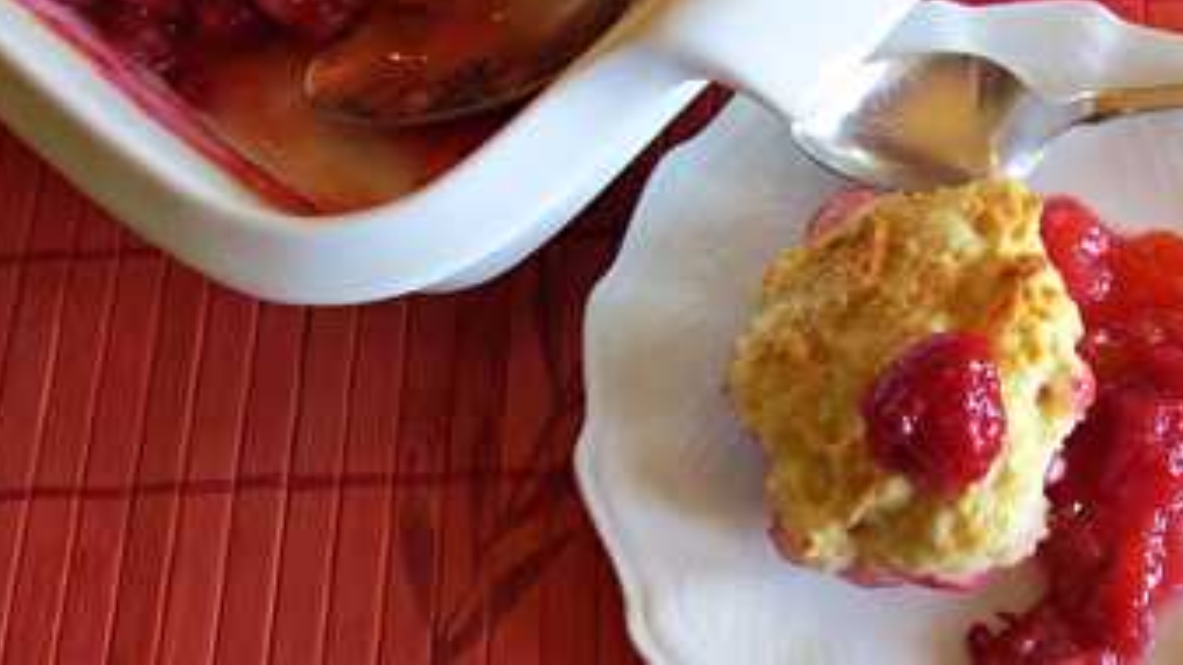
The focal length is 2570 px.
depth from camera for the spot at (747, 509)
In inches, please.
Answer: 20.0 inches
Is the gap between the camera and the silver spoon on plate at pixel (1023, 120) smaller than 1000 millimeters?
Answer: Yes
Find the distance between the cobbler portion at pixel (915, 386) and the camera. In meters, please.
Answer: 0.472 meters
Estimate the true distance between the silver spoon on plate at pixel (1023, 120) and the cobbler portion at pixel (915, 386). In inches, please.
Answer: 3.3 inches
